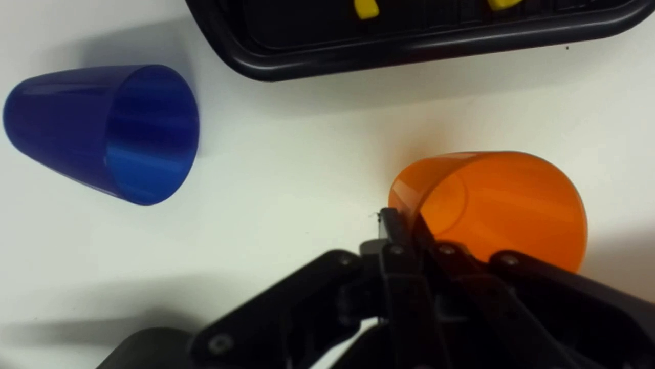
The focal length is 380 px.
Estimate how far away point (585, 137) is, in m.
0.232
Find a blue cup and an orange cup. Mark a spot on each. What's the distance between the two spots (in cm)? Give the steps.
Blue cup: at (67, 118), depth ≈ 18.3 cm
Orange cup: at (527, 205), depth ≈ 18.7 cm
Difference in the image plane ≈ 23.0 cm
Depth difference = 18.7 − 18.3 = 0.4 cm
Straight-line distance = √(difference in the image plane² + depth difference²) = √(23.0² + 0.4²) = 23.0 cm
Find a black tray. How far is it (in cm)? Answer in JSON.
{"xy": [359, 61], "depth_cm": 19.8}
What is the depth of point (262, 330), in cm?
9.0
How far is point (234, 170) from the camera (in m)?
0.253
